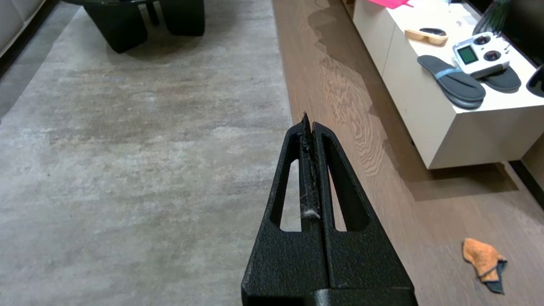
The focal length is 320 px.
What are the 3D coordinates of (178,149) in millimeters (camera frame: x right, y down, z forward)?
(-425, -14, 1473)

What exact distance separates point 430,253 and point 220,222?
76.1cm

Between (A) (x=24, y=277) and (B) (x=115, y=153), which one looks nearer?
(A) (x=24, y=277)

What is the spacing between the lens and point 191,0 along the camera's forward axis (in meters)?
1.922

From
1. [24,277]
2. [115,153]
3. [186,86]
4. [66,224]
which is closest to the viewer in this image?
[24,277]

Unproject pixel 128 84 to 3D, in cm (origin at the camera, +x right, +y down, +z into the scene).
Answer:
(-79.5, -37.7, 179.6)

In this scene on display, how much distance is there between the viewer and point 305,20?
2190 mm

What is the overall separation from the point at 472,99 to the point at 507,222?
530mm

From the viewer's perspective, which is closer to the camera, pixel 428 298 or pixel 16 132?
pixel 428 298

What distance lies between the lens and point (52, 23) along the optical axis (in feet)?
7.454

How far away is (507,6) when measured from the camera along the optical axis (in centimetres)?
112.3

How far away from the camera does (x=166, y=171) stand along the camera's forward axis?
1.395m

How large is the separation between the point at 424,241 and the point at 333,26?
153.4 centimetres

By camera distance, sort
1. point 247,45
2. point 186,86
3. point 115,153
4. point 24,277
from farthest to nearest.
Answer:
point 247,45 → point 186,86 → point 115,153 → point 24,277

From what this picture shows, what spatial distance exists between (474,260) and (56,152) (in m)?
1.760

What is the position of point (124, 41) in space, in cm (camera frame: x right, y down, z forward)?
(-88.9, -67.3, 195.8)

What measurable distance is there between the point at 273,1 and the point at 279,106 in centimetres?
115.7

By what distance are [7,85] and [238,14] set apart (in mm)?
1441

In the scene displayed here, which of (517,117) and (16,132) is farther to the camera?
(16,132)

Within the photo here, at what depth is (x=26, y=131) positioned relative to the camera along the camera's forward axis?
1.585m

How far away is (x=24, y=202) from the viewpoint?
1319 mm

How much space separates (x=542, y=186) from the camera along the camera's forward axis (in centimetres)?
119.5

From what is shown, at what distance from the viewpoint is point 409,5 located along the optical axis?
4.687ft
